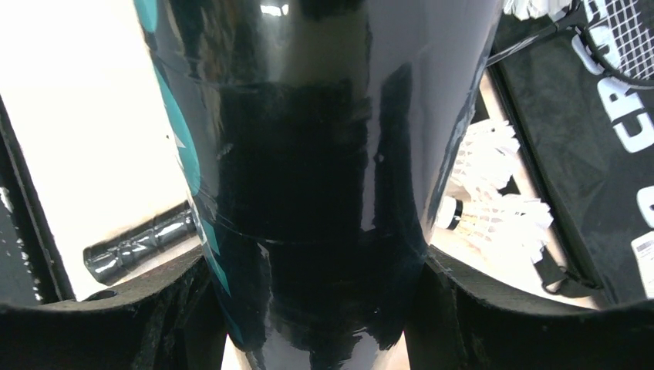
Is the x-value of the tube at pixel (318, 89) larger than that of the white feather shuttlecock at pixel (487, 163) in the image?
no
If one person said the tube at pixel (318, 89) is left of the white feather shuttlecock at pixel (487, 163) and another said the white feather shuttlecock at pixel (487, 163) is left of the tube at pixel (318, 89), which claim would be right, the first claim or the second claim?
the first claim
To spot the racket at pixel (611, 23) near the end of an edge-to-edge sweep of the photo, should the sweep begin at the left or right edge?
left
